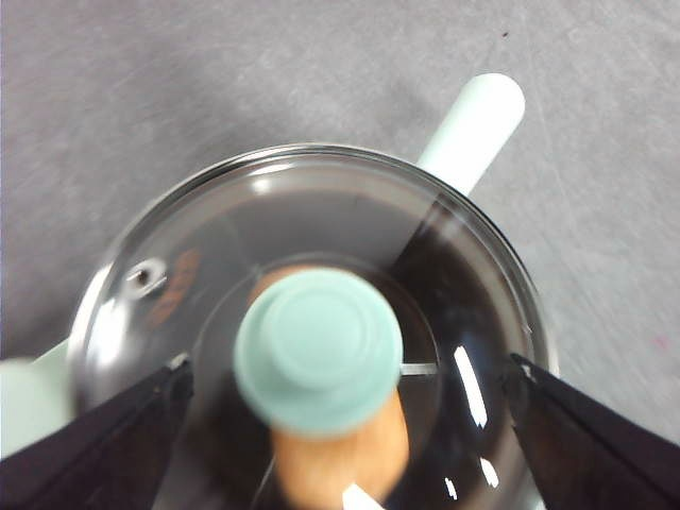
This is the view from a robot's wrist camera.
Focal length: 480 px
**I need the approach-axis distance from the fingertips to the lid located at 175,286. (in cm) Round it. Write numbers in words.**
six centimetres

**In which direction and by how much should the end effector translate sideways to align with the lid located at 175,286? (in cm) Round it. Write numbers in words.**
seven centimetres left

